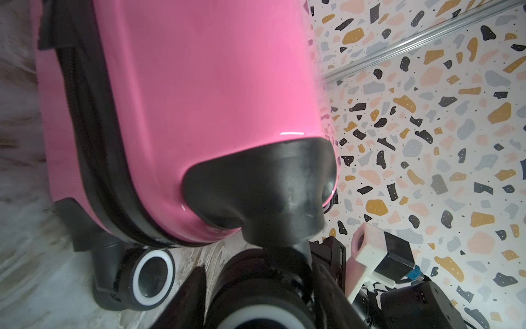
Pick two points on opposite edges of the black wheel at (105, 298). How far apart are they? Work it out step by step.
True size ≈ 3.4 cm
Edges: (92, 290), (122, 310)
Size in pixels = sqrt((122 - 92)^2 + (310 - 290)^2) = 36 px
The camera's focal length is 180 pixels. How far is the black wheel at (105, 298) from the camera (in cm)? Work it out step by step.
Depth = focal length * true size / size in pixels = 180 * 3.4 / 36 = 17.0 cm
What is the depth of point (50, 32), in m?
0.08
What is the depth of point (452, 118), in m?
0.59
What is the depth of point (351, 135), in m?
0.72
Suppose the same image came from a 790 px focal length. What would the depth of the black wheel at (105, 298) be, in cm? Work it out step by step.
Depth = focal length * true size / size in pixels = 790 * 3.4 / 36 = 74.6 cm
